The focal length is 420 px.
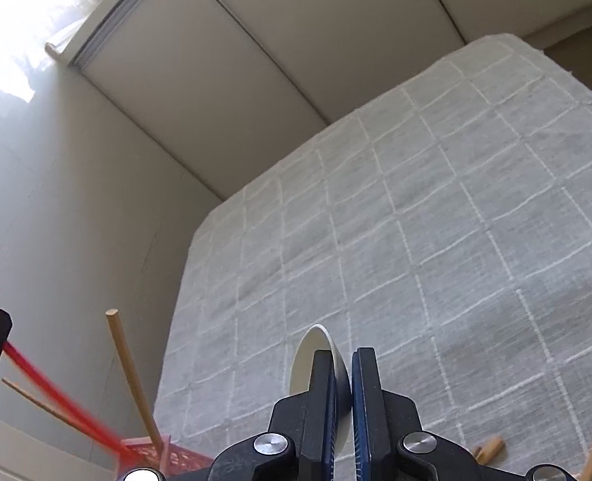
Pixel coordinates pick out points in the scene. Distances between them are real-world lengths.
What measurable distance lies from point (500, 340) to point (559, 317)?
4.2 cm

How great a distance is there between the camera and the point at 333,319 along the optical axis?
1.211 ft

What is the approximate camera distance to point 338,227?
443 mm

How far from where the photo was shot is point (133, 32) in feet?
2.786

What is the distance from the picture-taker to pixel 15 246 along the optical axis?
63.1cm

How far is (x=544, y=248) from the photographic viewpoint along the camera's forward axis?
26.1 cm

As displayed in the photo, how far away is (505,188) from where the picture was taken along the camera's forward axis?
0.319m

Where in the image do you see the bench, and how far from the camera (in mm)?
(510, 207), 304 mm

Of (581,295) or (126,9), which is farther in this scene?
(126,9)

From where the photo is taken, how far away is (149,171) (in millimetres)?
1002

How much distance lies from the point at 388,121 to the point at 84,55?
824mm

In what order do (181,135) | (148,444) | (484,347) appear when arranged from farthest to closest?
(181,135)
(148,444)
(484,347)

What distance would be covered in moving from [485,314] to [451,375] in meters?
0.049

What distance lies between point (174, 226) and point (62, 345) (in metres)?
0.435

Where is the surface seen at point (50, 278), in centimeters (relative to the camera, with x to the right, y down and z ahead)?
(-45.2, 6.5, 67.0)

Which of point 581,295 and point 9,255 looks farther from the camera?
point 9,255

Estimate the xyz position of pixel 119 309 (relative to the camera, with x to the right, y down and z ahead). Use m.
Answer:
(-0.351, 0.133, 0.767)

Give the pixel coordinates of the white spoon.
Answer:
(305, 358)

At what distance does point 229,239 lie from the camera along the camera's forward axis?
1.969ft
